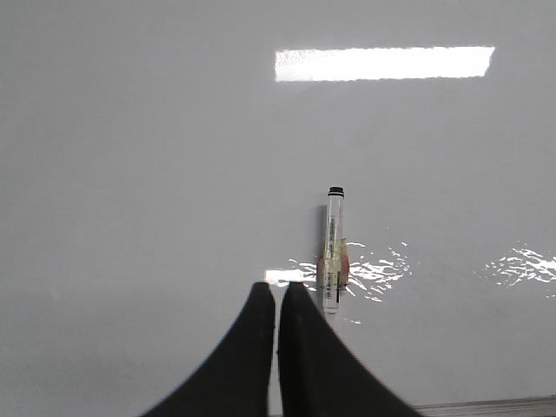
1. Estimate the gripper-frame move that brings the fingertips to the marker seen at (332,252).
Right: 5.4cm; down: 12.0cm; forward: 25.3cm.
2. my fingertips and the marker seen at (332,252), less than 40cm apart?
Yes.
